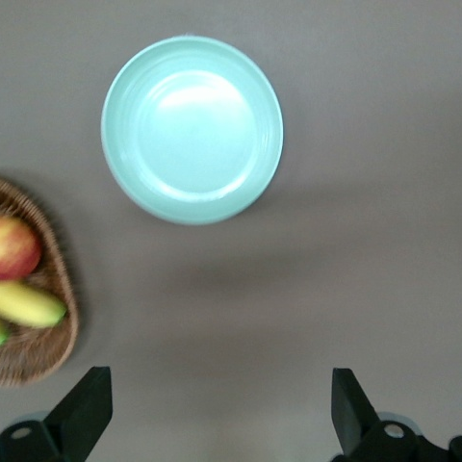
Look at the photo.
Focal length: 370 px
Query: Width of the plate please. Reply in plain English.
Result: Somewhere near 0.20 metres.
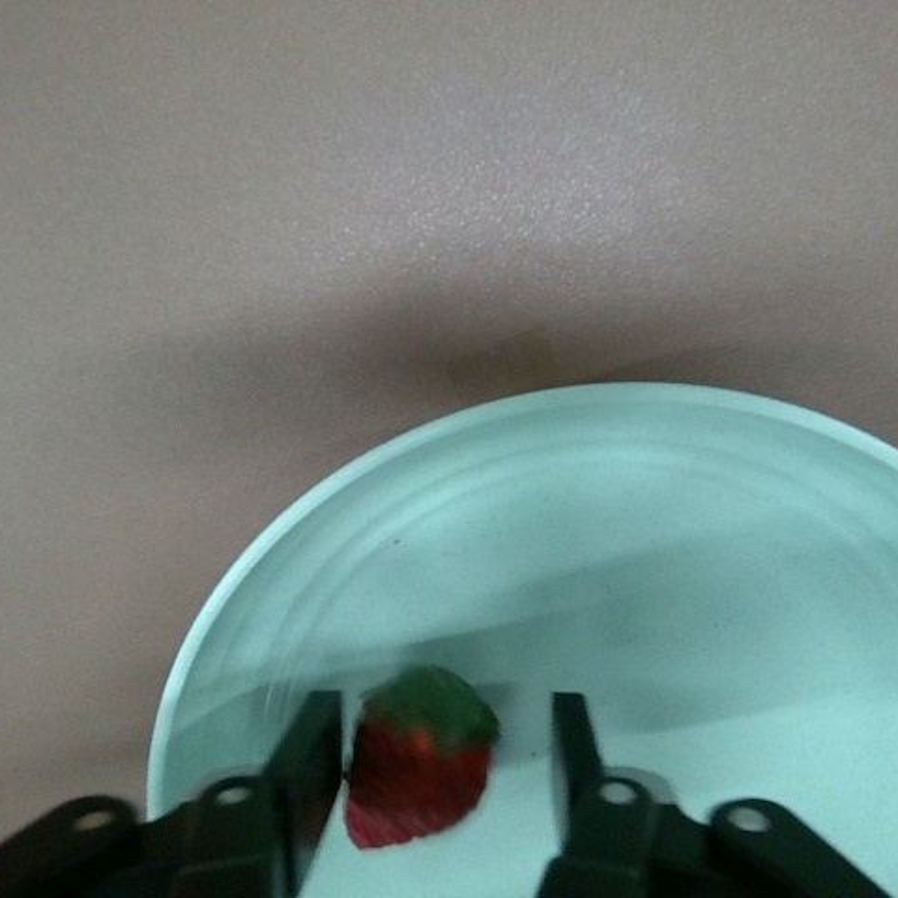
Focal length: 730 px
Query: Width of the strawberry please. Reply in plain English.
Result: Somewhere near 0.03 metres.
